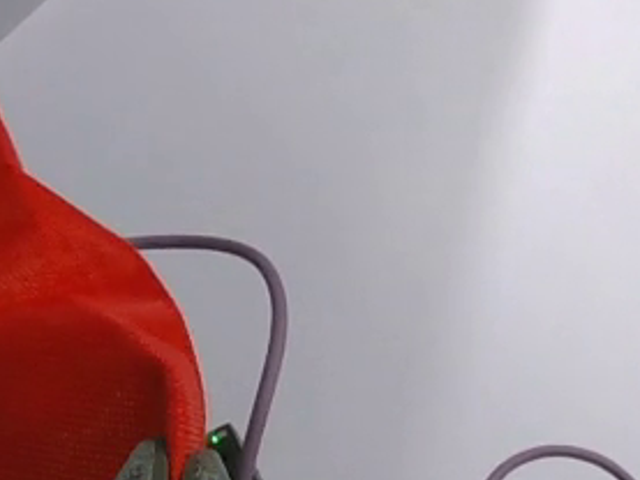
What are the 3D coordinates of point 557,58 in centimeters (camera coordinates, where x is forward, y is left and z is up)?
(89.8, -21.8, 16.5)

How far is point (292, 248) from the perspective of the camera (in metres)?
0.86

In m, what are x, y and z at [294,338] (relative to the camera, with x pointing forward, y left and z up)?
(0.845, 0.025, -0.092)

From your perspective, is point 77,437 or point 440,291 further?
point 440,291

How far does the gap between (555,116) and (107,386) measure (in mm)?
779

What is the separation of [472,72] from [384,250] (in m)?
0.19

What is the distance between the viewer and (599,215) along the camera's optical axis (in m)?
0.87

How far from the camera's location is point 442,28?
2.966 feet

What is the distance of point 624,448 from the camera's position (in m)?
0.83

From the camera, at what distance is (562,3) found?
90.9 cm

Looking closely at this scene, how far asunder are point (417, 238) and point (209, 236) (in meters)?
0.20

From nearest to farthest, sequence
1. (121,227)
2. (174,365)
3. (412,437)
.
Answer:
(174,365) → (412,437) → (121,227)

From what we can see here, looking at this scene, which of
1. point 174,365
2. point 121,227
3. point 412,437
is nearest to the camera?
point 174,365

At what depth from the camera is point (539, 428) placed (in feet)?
2.72

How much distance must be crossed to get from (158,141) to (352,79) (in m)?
0.20

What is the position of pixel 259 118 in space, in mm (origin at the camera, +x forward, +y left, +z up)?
(892, 60, 115)

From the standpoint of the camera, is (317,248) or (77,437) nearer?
(77,437)

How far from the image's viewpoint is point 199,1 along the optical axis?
3.026 feet

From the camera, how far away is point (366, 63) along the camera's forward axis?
2.946 ft

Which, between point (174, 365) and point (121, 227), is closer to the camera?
point (174, 365)

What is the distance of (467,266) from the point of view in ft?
2.81

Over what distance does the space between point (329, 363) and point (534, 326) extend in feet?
0.62
